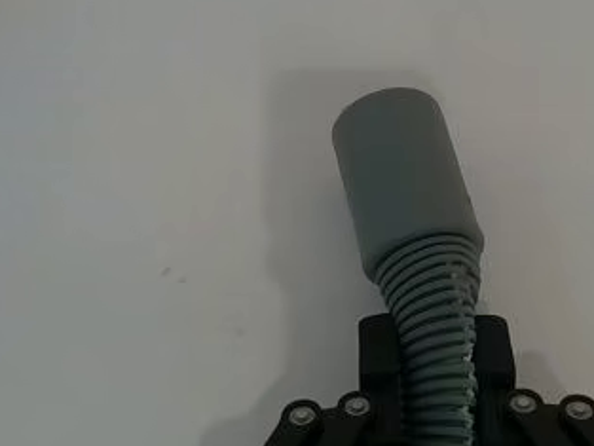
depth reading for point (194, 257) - 20 centimetres
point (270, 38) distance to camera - 23 centimetres
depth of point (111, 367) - 19 centimetres
